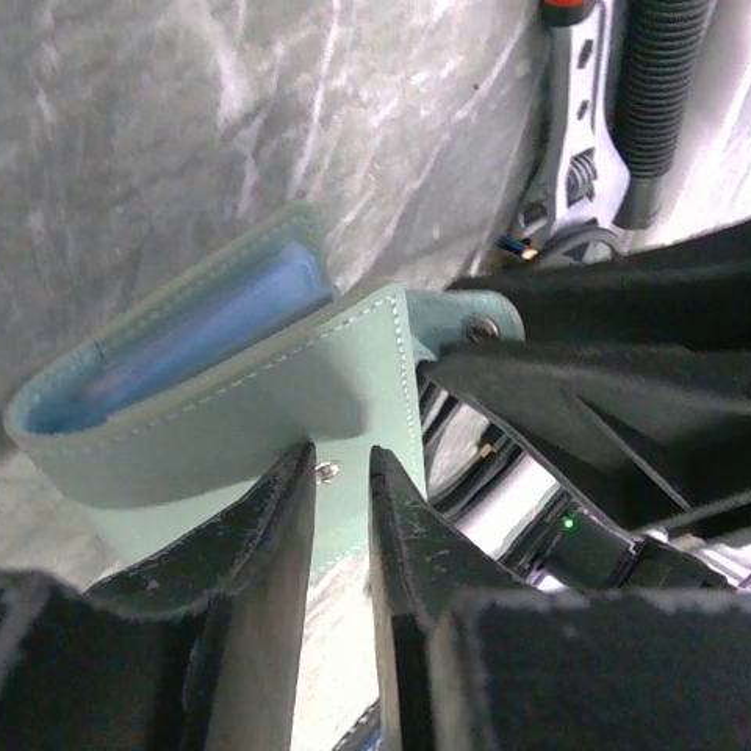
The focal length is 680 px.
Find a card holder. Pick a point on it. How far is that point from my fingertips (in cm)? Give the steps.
Where the fingertips would meet: pixel (339, 459), depth ~ 14.9 cm
Card holder: pixel (155, 468), depth ~ 12.8 cm
Ahead = object depth - fingertip depth = 12.8 - 14.9 = -2.1 cm
Right of the fingertips ~ -3.4 cm
Down from the fingertips ~ -0.1 cm
Total distance = sqrt(ahead**2 + right**2 + down**2) = sqrt((-2.1)**2 + (-3.4)**2 + (-0.1)**2) = 4.0 cm
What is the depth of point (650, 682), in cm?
3.1
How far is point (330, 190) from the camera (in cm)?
16.3
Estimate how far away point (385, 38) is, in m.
0.15
